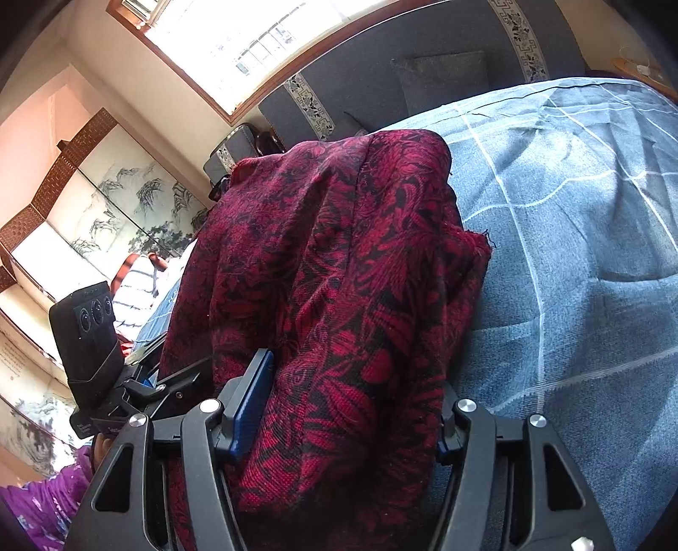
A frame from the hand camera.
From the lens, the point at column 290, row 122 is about 114.7 cm away.
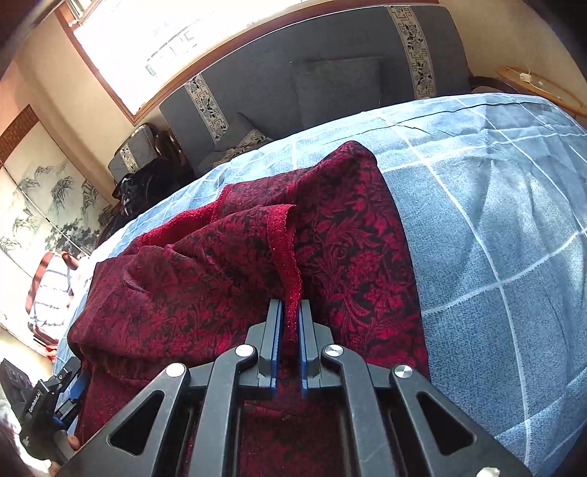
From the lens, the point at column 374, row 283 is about 10.2 cm away.
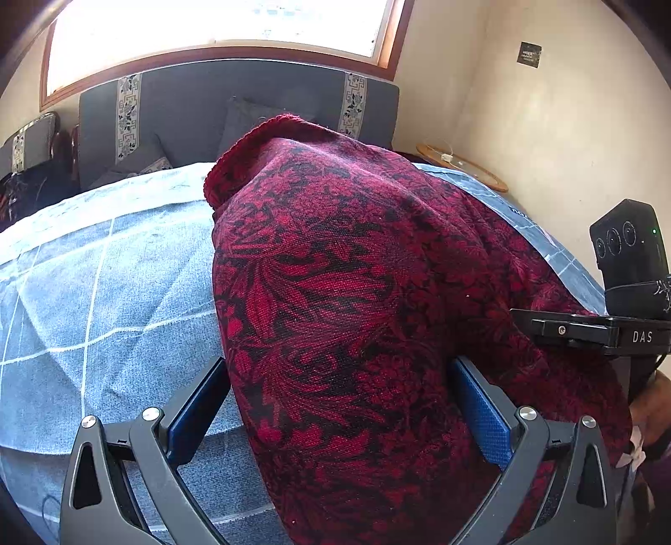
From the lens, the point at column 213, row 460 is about 9.2 cm away.
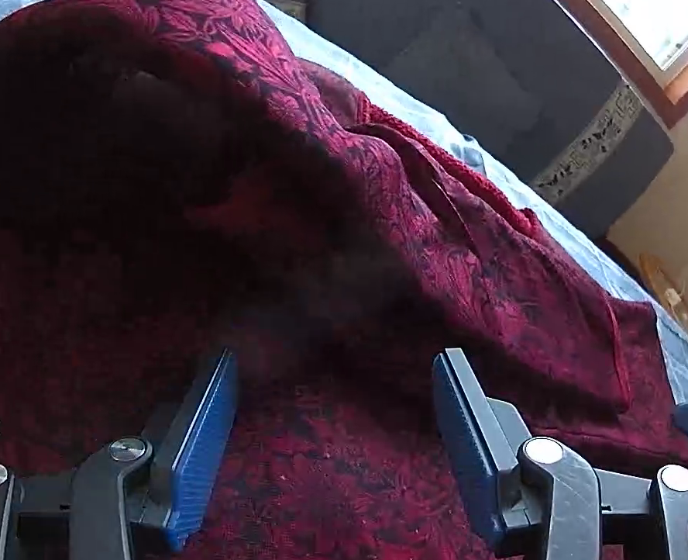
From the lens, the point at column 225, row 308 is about 13.3 cm away.
